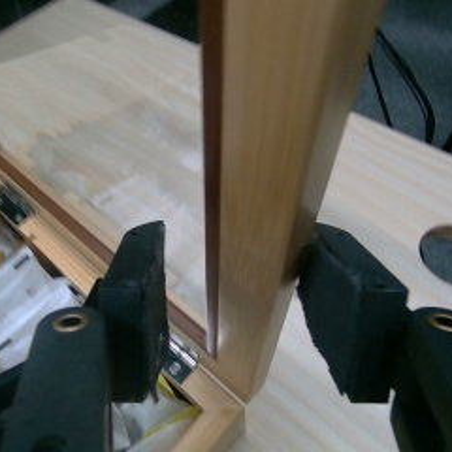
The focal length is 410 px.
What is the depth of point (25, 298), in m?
0.24
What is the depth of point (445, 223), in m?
0.30
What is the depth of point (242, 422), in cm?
20.0
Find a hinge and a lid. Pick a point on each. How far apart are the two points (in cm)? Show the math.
Hinge: at (181, 358), depth ≈ 19.0 cm
Lid: at (285, 49), depth ≈ 5.2 cm
Gap in the image plane ≈ 8.6 cm
Depth gap = 19.0 - 5.2 = 13.8 cm
Total distance = √(gap in the image plane² + depth gap²) = √(8.6² + 13.8²) = 16.3 cm
